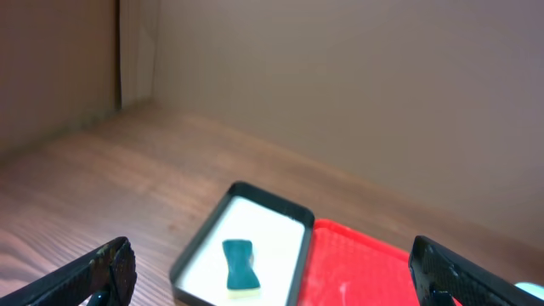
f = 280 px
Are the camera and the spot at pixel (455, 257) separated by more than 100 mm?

nope

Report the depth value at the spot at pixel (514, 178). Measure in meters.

~0.709 m

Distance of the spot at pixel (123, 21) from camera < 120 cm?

yep

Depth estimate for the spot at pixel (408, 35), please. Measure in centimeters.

~62.1 cm

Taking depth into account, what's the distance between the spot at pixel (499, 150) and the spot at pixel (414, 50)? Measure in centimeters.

~33.9 cm

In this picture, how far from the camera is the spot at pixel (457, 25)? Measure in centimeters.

~58.7 cm

